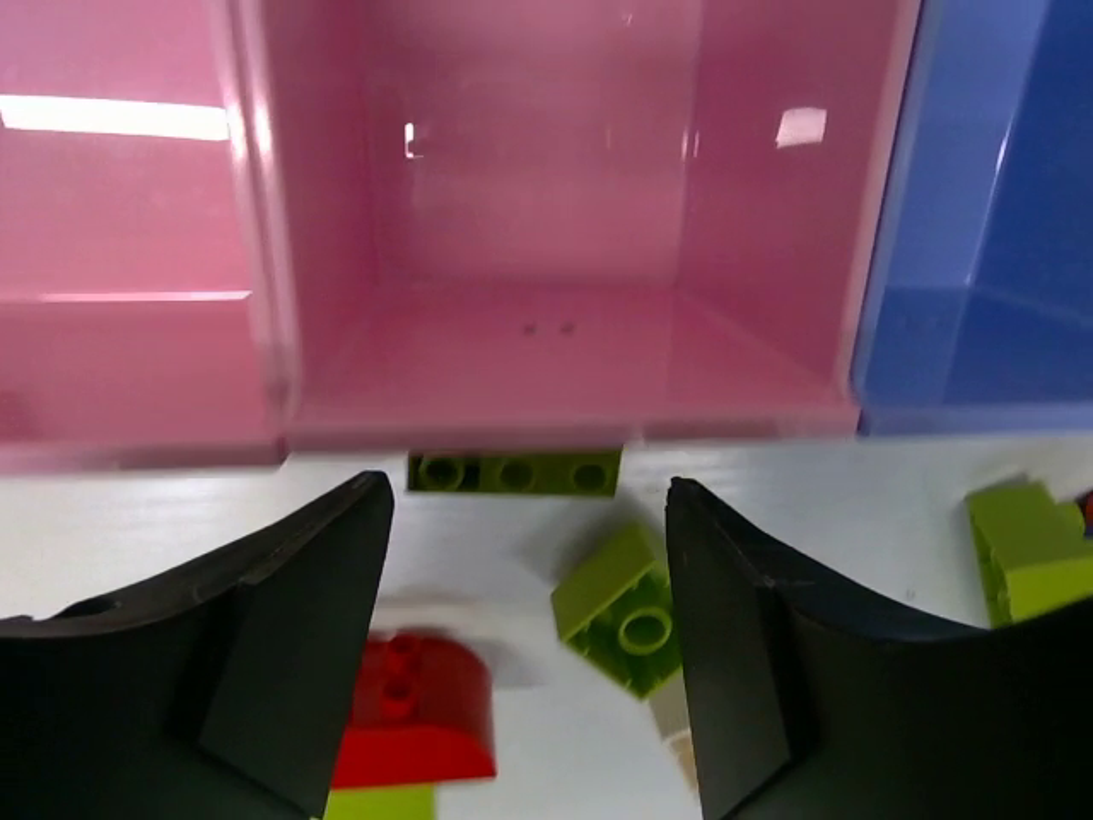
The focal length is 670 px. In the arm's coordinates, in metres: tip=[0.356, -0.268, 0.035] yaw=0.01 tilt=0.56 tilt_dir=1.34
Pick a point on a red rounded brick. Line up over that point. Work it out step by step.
Red rounded brick: pixel (412, 709)
Going straight down, the gripper lands at: (519, 491)
Error right in the picture ≈ -0.027 m
Error up in the picture ≈ -0.054 m
Picture right, in the arm's axes = (cos(yaw), sin(yaw)) = (cos(0.01), sin(0.01)) = (1.000, 0.010)
Picture up, in the arm's axes = (-sin(yaw), cos(yaw)) = (-0.010, 1.000)
Move = error right · picture right + error up · picture up = -0.027 · (1.000, 0.010) + (-0.054) · (-0.010, 1.000) = (-0.026, -0.054) m
Target = tip + move = (0.356, -0.268) + (-0.026, -0.054) = (0.330, -0.322) m
Distance to move = √((-0.026)² + (-0.054)²) = 0.060 m
Already lined up (within 0.02 m)? 0.060 ≥ 0.02, so no
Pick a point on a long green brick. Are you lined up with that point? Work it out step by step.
Long green brick: pixel (514, 472)
Going straight down, the gripper lands at: (519, 491)
Error right in the picture ≈ -0.001 m
Error up in the picture ≈ 0.005 m
Picture right, in the arm's axes = (cos(yaw), sin(yaw)) = (cos(0.01), sin(0.01)) = (1.000, 0.010)
Picture up, in the arm's axes = (-sin(yaw), cos(yaw)) = (-0.010, 1.000)
Move = error right · picture right + error up · picture up = -0.001 · (1.000, 0.010) + 0.005 · (-0.010, 1.000) = (-0.001, 0.005) m
Target = tip + move = (0.356, -0.268) + (-0.001, 0.005) = (0.355, -0.263) m
Distance to move = √((-0.001)² + 0.005²) = 0.005 m
Lined up (within 0.02 m)? 0.005 < 0.02, so yes
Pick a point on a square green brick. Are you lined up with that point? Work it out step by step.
Square green brick: pixel (631, 614)
Going straight down, the gripper lands at: (519, 491)
Error right in the picture ≈ 0.027 m
Error up in the picture ≈ -0.033 m
Picture right, in the arm's axes = (cos(yaw), sin(yaw)) = (cos(0.01), sin(0.01)) = (1.000, 0.010)
Picture up, in the arm's axes = (-sin(yaw), cos(yaw)) = (-0.010, 1.000)
Move = error right · picture right + error up · picture up = 0.027 · (1.000, 0.010) + (-0.033) · (-0.010, 1.000) = (0.027, -0.033) m
Target = tip + move = (0.356, -0.268) + (0.027, -0.033) = (0.383, -0.301) m
Distance to move = √(0.027² + (-0.033)²) = 0.043 m
Lined up (within 0.02 m)? 0.043 ≥ 0.02, so no
